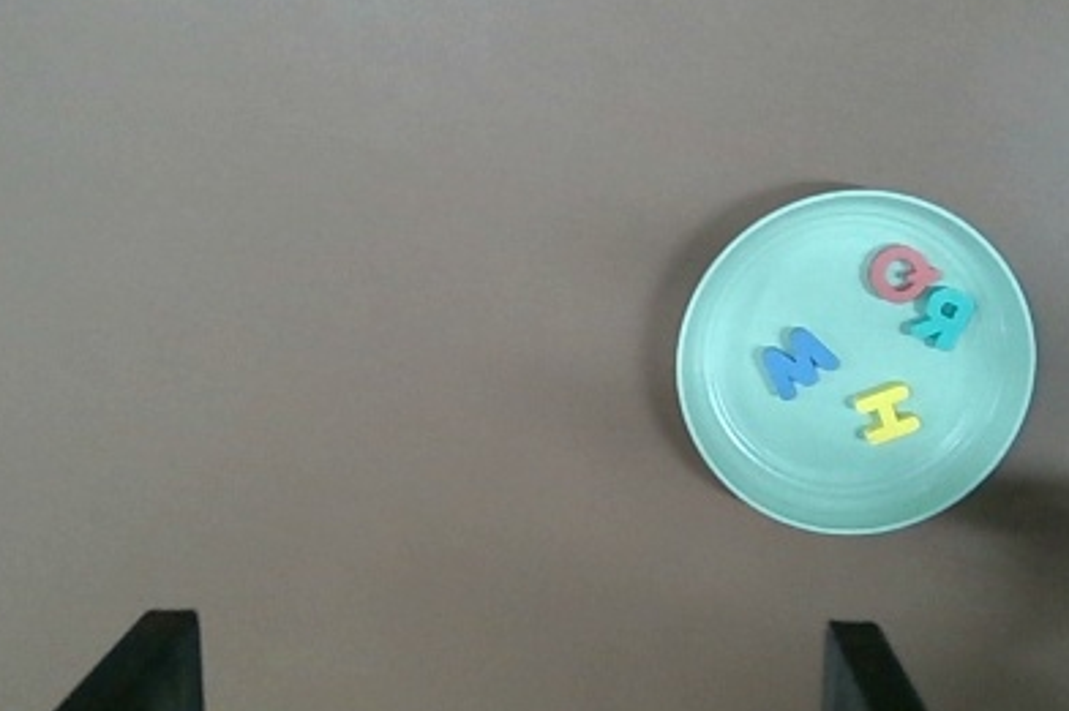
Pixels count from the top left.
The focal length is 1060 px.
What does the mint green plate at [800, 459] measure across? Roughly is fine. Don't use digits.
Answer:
Twenty centimetres.
